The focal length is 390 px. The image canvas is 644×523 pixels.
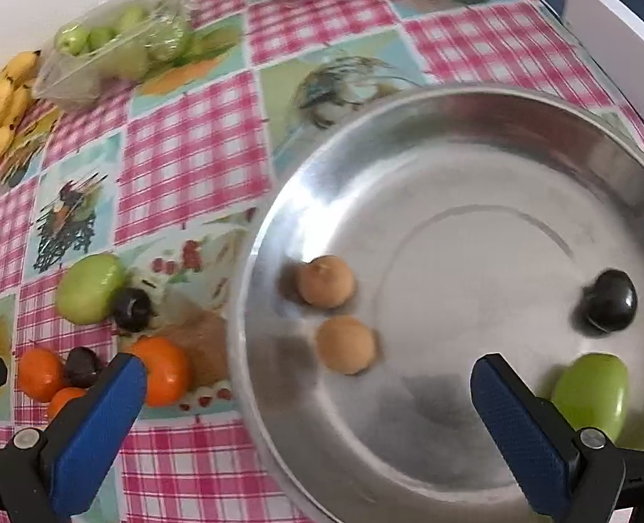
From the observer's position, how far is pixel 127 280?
0.234 meters

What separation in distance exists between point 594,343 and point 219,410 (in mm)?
197

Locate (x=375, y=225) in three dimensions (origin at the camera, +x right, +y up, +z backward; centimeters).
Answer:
(2.9, 1.9, -20.4)

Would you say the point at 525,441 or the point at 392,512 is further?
the point at 392,512

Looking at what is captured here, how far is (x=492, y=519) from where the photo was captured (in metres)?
0.129

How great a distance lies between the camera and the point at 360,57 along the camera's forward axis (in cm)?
25.6

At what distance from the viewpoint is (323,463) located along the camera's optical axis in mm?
152

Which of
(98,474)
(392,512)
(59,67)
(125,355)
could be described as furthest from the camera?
(59,67)

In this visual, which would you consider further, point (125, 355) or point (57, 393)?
point (57, 393)

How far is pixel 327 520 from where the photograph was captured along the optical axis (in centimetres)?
12.7

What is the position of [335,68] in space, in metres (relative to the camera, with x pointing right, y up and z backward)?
(0.011, 0.142, -0.257)

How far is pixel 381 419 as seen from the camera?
0.168 meters

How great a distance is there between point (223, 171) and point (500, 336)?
19.7 cm

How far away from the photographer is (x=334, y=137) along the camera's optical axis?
19.3 cm

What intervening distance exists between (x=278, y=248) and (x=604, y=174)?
18.3cm

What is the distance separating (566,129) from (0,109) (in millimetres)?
581

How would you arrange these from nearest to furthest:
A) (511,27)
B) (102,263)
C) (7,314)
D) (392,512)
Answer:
1. (392,512)
2. (102,263)
3. (511,27)
4. (7,314)

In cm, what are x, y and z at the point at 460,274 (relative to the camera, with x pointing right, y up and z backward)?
(7.0, -0.7, -18.5)

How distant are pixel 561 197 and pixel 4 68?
634 millimetres

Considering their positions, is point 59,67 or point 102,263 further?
point 59,67

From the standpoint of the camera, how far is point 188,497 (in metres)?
0.172

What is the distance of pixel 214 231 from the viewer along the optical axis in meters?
0.230
